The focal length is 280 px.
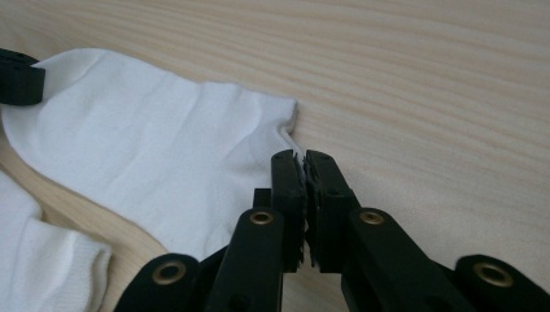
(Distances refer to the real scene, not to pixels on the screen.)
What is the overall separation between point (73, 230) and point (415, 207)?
0.15 meters

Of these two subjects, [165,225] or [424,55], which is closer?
[165,225]

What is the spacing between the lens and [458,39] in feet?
0.49

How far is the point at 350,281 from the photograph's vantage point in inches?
2.83

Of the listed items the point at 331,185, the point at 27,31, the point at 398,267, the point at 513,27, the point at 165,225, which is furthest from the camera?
the point at 27,31

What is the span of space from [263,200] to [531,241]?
4.03 inches

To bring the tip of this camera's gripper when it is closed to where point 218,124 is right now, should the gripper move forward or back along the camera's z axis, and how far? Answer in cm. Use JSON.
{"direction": "forward", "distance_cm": 2.0}

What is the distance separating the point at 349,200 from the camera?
0.246 ft

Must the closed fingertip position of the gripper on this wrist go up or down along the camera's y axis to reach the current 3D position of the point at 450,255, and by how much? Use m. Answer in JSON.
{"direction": "down", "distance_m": 0.029}

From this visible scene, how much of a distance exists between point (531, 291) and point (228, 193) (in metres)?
0.09

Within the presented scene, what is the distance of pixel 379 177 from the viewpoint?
0.404ft

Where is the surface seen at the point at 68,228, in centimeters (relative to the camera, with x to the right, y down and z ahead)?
(-9.9, 3.4, 13.4)

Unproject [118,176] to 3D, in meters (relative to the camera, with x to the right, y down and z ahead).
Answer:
(-0.071, 0.009, 0.128)

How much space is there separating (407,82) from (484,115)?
0.122ft

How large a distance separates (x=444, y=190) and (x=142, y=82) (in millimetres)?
166

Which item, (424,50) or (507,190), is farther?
(424,50)

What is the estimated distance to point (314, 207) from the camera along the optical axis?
81mm

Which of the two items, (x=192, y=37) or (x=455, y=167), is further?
(x=192, y=37)

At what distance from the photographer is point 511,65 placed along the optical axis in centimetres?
13.9

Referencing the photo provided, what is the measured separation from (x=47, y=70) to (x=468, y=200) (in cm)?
22.5

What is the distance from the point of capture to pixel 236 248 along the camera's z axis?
2.40 inches

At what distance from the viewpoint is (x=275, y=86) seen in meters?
0.15

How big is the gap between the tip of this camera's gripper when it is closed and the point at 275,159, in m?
0.02

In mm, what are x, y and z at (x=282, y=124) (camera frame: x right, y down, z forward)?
(4, -14, 121)

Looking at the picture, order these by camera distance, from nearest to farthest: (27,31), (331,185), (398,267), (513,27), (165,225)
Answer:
(398,267), (331,185), (165,225), (513,27), (27,31)

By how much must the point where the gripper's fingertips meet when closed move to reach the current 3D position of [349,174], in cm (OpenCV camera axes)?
(2.5, 0.0, 1.3)

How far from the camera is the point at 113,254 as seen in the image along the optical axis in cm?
12.5
